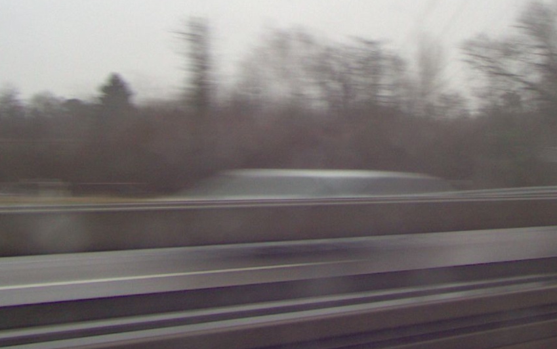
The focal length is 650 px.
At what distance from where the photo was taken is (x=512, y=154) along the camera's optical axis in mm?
45413

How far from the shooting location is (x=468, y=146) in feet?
156

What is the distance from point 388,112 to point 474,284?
44722mm

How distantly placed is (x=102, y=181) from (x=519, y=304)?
133ft

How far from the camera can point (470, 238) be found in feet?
13.4

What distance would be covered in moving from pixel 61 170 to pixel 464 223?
49.4 meters

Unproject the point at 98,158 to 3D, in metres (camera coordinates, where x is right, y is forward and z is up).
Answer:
(-13.63, 49.75, 1.21)

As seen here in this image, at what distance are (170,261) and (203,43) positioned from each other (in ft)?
173

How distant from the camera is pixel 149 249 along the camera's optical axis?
2.92 m

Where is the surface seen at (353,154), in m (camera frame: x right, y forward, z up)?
(5.92, 50.06, 1.55)

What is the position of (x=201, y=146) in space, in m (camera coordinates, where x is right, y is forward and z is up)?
(-5.58, 47.12, 1.98)

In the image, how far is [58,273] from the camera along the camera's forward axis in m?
2.79

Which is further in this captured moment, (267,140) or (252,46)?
(252,46)

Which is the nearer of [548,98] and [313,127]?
[313,127]

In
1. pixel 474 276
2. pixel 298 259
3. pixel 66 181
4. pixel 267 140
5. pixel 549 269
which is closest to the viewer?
pixel 298 259

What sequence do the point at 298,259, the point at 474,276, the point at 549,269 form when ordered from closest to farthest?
the point at 298,259, the point at 474,276, the point at 549,269

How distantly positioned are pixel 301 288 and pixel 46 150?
5305 cm

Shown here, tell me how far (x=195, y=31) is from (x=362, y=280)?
52275 mm

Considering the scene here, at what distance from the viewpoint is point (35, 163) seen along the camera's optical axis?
2023 inches

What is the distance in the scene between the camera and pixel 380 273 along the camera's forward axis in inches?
171

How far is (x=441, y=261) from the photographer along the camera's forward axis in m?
4.56

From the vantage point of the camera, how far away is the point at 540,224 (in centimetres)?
412

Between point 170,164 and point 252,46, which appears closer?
point 170,164
